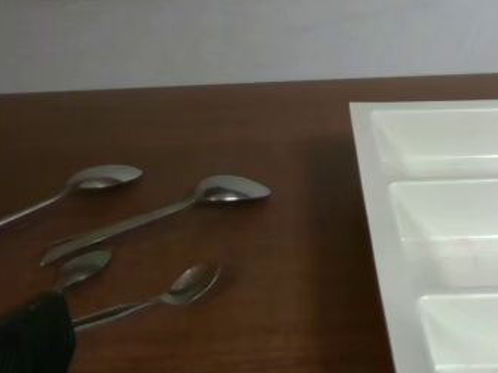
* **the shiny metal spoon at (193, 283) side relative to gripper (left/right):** Left
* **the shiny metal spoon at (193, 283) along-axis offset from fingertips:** 179 millimeters
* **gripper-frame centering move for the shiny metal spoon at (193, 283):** 73 millimeters left and 154 millimeters down
